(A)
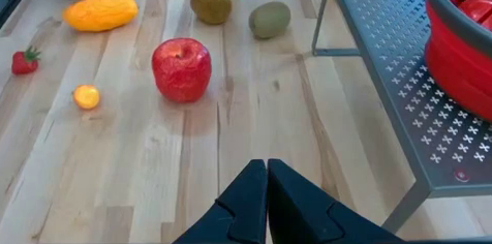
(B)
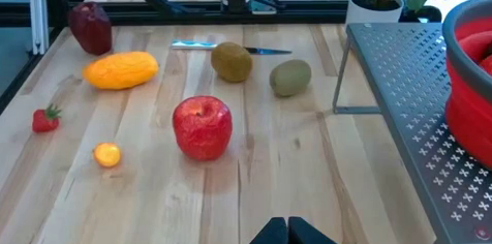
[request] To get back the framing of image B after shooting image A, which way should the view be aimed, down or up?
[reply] up
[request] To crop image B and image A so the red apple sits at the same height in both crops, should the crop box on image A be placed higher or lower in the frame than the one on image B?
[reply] higher
